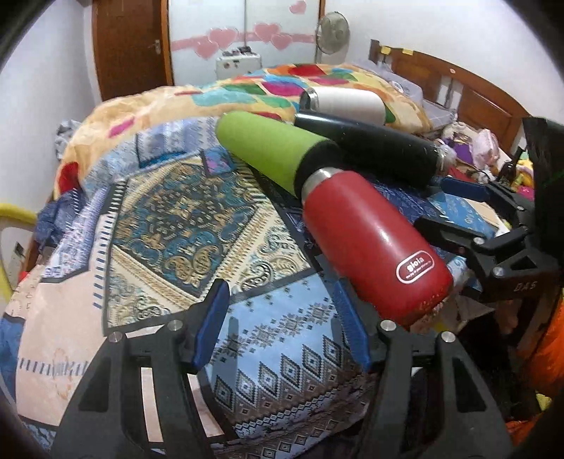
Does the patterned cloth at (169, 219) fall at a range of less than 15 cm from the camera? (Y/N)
N
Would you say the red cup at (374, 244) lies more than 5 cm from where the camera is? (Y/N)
Y
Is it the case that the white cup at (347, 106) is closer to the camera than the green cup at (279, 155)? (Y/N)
N
